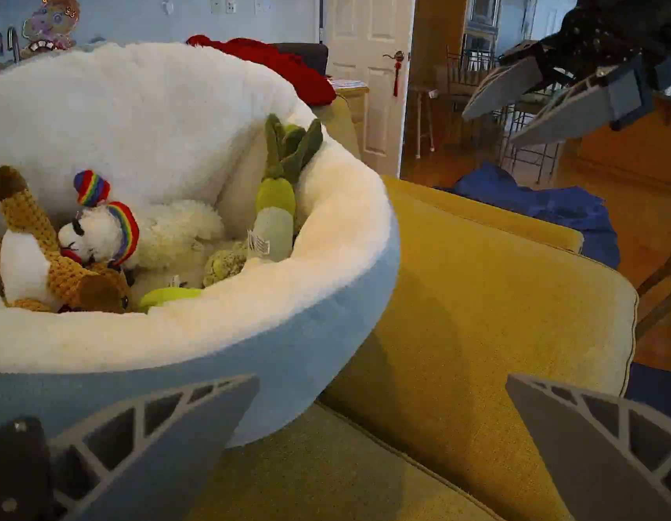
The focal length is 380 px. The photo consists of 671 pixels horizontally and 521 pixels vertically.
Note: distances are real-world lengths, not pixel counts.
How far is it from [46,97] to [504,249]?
2.265 feet

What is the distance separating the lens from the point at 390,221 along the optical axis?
34.5 cm

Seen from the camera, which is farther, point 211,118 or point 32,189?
point 211,118

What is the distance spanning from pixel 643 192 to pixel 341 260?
4.021m

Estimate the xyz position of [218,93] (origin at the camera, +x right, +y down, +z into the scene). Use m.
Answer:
(-0.135, -0.189, 0.434)

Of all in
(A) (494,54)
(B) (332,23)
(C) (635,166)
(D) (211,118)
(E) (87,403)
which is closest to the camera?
(E) (87,403)

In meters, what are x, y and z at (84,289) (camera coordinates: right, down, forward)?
(-0.196, 0.021, 0.293)

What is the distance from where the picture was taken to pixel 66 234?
33.0 centimetres

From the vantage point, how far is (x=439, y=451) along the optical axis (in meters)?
0.371

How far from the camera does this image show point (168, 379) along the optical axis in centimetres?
19.9

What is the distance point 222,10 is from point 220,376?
254.0 centimetres

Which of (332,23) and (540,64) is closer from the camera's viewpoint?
(540,64)

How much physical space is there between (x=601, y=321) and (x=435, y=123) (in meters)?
3.421

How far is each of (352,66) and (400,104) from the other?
0.458m

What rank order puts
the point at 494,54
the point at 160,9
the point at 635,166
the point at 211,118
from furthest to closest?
the point at 494,54, the point at 635,166, the point at 160,9, the point at 211,118

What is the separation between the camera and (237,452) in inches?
13.34

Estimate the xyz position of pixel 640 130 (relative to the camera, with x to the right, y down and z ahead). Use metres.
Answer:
(2.801, -1.242, 3.022)

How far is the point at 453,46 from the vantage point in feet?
10.742

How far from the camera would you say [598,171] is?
11.278 feet

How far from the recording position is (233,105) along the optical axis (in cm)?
45.1

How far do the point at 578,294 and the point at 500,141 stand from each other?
11.991 feet

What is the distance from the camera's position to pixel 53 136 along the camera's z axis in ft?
1.086

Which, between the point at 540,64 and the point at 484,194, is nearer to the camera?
the point at 540,64
